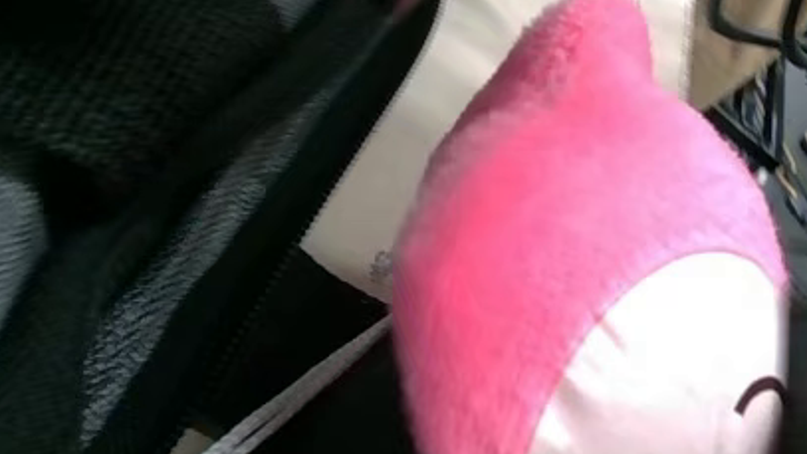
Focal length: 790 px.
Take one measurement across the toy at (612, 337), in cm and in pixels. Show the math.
True span ≈ 3.4 cm
Endpoints: (395, 337), (788, 337)
Span in the image = 788 − 395 = 393 px
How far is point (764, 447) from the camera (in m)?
0.06
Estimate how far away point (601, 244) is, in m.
0.06
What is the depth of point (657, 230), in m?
0.07
